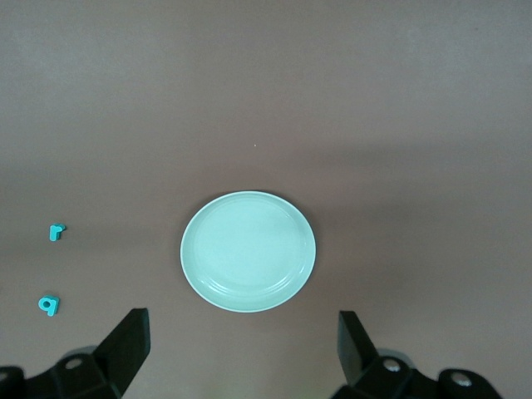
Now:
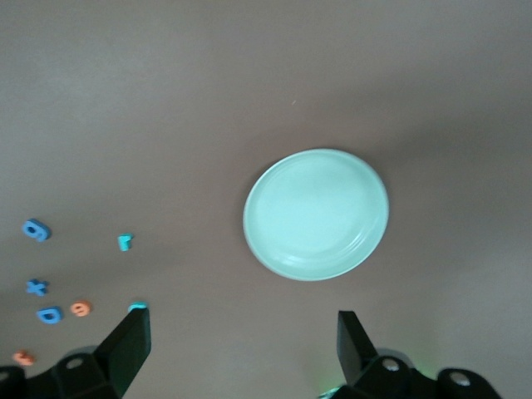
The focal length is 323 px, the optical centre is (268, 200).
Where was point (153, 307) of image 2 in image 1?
[66, 304]
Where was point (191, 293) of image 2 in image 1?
[110, 298]
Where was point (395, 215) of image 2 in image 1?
[320, 268]
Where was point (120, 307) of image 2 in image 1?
[31, 297]
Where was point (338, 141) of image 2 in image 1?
[286, 190]
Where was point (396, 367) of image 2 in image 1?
on the gripper
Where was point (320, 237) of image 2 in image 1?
[249, 272]
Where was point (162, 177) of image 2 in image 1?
[113, 179]
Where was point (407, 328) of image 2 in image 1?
[309, 375]
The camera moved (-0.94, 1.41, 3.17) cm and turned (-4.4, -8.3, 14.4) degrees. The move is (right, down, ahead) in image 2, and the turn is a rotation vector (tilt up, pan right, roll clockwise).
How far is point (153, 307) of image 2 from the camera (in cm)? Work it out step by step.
Match in image 1: (66, 304)
Lens distortion: small
Corrected for the turn = (66, 304) rotated by (4.4, 8.3, -14.4) degrees = (155, 308)
Disparity in x = 155 - 153 = 2 px, too small to triangulate
Estimated depth ≈ 52.7 cm
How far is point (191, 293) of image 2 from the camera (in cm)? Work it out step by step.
Match in image 1: (110, 298)
Lens distortion: small
Corrected for the turn = (110, 298) rotated by (4.4, 8.3, -14.4) degrees = (190, 295)
Disparity in y = 295 - 293 = 2 px, too small to triangulate
Estimated depth ≈ 51.7 cm
